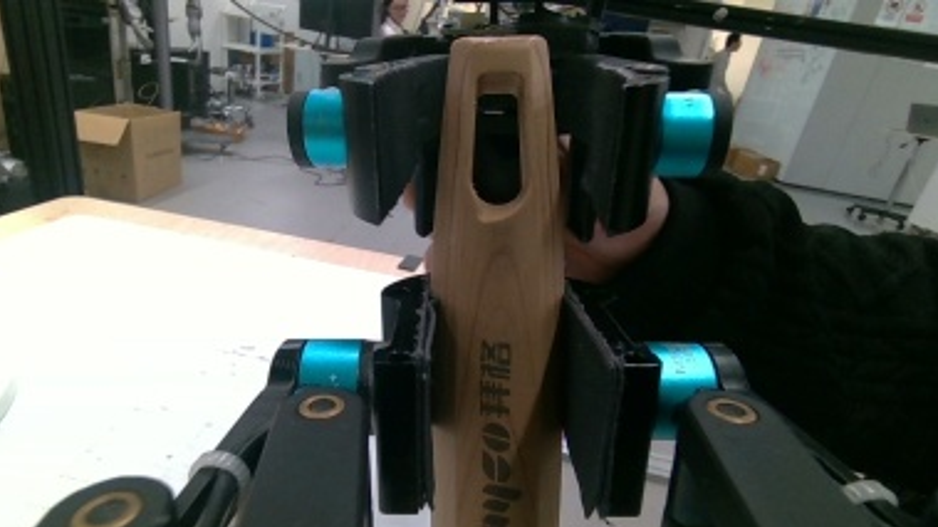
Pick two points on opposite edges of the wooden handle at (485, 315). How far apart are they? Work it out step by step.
Real span: about 1.8 cm
Edge pixels: (441, 315), (558, 315)
Span in the image = 558 - 441 = 117 px
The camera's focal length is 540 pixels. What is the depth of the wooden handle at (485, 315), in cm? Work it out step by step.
Distance = focal length * real span / span in the image = 540 * 1.8 / 117 = 8.3 cm
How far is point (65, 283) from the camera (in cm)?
45.8
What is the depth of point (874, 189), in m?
3.607
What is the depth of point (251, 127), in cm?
397.5
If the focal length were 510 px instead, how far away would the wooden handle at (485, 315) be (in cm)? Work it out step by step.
Distance = focal length * real span / span in the image = 510 * 1.8 / 117 = 7.8 cm
